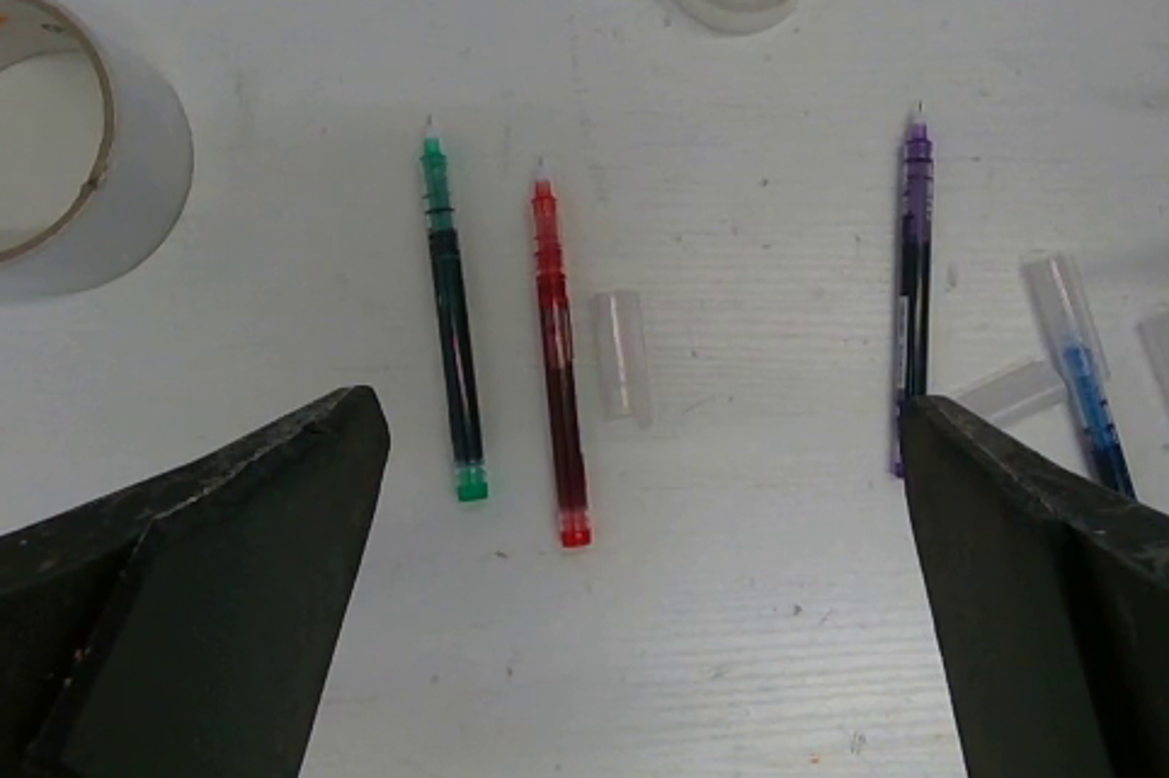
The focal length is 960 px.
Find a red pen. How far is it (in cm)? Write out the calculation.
Pixel: (549, 236)
Endpoints: (539, 163), (576, 547)
Span in pixels = √((576 − 539)² + (547 − 163)²) = 386 px
Real span ≈ 12.3 cm
Distance from the camera = focal length × real span ÷ span in pixels = 960 × 12.3 ÷ 386 = 30.6 cm
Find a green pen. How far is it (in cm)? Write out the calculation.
Pixel: (435, 166)
Endpoints: (429, 120), (474, 500)
Span in pixels = √((474 − 429)² + (500 − 120)²) = 383 px
Real span ≈ 12.3 cm
Distance from the camera = focal length × real span ÷ span in pixels = 960 × 12.3 ÷ 383 = 30.8 cm
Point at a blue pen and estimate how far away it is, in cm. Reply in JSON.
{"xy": [1056, 284], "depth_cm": 31.4}
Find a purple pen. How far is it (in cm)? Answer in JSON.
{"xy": [915, 231], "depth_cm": 30.9}
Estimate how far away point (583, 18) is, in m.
0.32
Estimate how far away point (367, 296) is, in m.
0.30
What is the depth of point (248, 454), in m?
0.11
